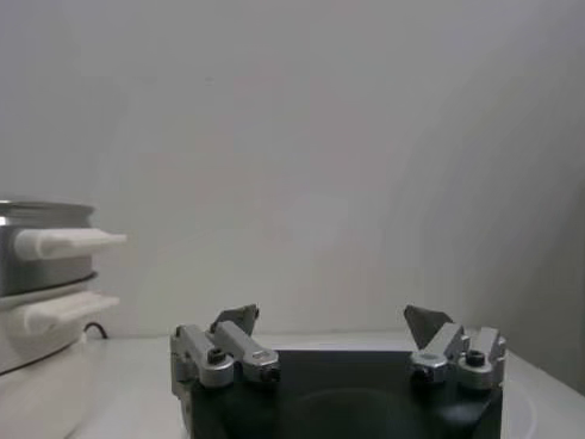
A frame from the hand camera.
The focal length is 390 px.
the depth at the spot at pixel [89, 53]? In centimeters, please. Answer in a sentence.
The spot at pixel [89, 53] lies at roughly 71 centimeters from the camera.

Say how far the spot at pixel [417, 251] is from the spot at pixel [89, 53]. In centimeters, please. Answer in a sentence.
The segment joining the spot at pixel [417, 251] and the spot at pixel [89, 53] has a length of 69 centimeters.

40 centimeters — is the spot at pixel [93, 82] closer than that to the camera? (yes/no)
no

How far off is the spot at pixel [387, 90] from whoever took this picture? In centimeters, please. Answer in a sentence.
The scene depth at the spot at pixel [387, 90] is 72 centimeters.

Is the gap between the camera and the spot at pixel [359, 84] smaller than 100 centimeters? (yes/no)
yes

